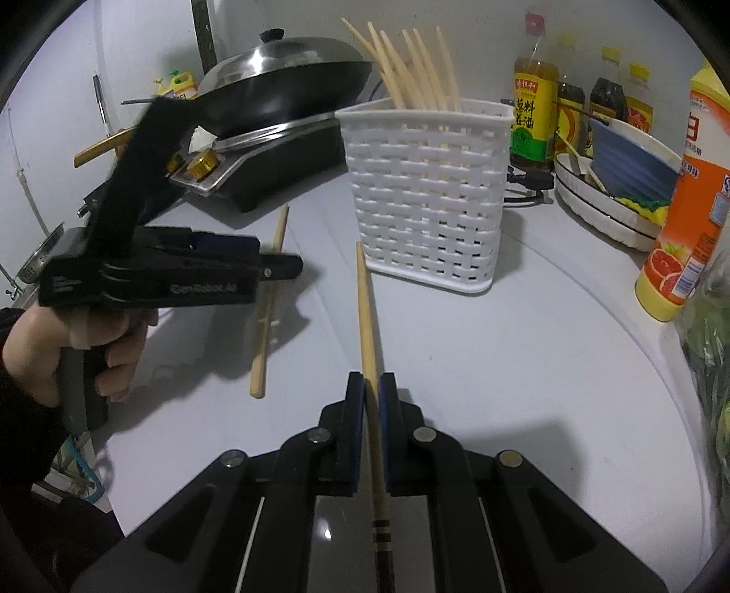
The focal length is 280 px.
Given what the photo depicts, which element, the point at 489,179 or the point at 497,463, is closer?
the point at 497,463

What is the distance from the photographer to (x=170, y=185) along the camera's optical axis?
428mm

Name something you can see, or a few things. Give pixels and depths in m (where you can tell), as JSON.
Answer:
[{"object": "white woven basket", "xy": [426, 192], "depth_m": 0.143}, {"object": "lidded black wok", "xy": [283, 86], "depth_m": 0.259}, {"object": "chopstick", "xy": [365, 309], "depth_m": 0.170}, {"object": "orange detergent bottle", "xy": [689, 205]}]

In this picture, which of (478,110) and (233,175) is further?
(233,175)

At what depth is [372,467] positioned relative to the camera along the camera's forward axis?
0.110m

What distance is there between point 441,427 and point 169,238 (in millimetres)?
214

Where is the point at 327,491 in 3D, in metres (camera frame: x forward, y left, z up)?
(0.063, 0.011, -0.050)

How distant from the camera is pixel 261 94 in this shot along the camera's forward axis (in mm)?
259

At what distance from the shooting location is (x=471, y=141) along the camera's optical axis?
0.360 ft

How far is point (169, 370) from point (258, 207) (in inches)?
9.50

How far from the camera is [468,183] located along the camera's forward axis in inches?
4.98

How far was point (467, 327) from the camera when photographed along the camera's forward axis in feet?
0.540

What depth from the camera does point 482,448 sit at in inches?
4.49

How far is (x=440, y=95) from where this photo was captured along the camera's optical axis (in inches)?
6.21

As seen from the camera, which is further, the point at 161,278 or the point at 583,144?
the point at 583,144

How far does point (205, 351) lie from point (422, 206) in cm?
17.3

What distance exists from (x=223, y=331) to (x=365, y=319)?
10.6cm

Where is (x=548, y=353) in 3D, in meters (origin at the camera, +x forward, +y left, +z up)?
(0.143, -0.109, -0.029)
